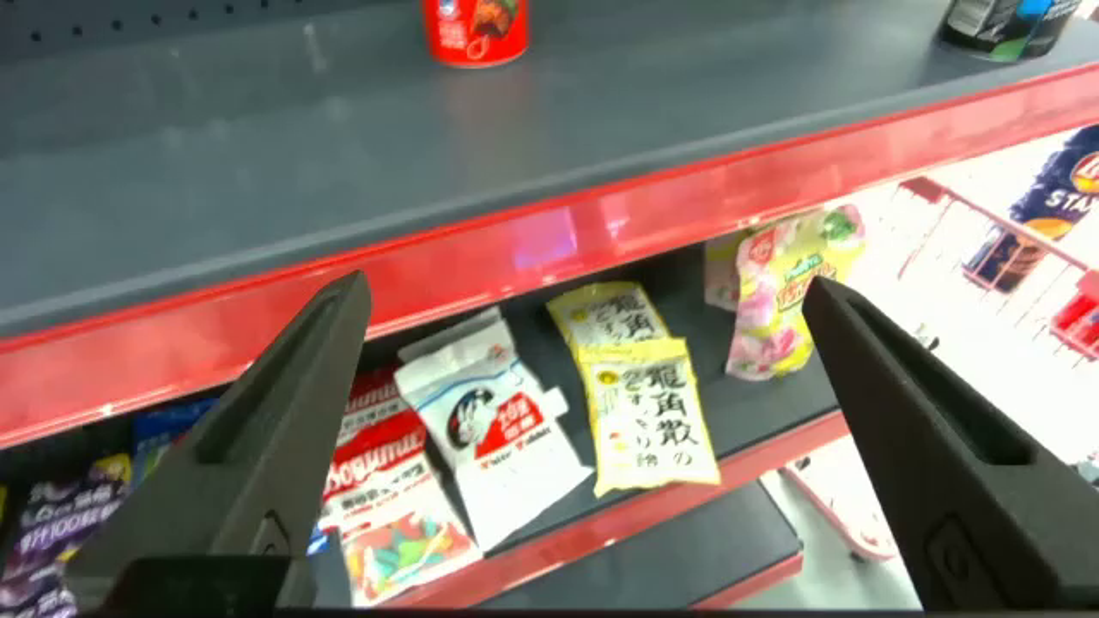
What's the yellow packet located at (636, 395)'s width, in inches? 5.0 inches.
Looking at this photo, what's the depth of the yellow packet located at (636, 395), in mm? 654 millimeters.
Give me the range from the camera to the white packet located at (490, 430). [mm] 605 millimeters.
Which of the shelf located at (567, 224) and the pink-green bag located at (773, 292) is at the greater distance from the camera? The pink-green bag.
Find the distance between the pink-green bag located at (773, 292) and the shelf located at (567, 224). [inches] 16.6 inches.
